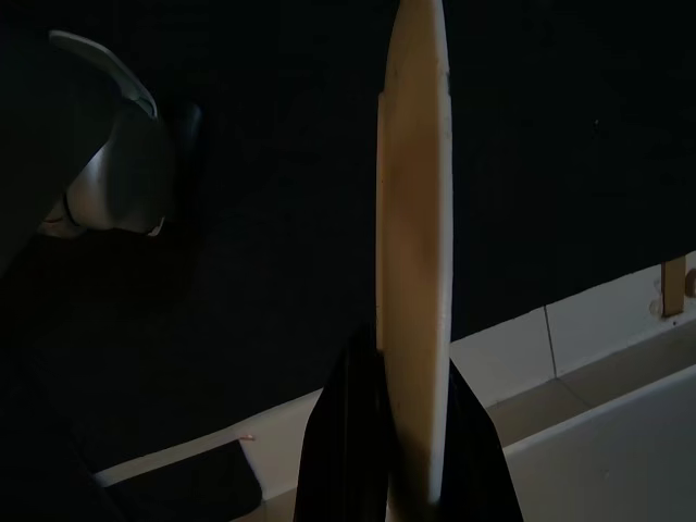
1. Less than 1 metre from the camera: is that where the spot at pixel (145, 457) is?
yes
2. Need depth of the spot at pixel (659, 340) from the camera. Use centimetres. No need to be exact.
around 76 centimetres
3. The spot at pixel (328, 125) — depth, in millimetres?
around 576 millimetres
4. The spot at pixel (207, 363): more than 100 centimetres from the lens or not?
no
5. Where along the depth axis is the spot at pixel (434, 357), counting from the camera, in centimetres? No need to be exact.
around 6 centimetres
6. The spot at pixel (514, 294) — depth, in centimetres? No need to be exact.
around 69 centimetres
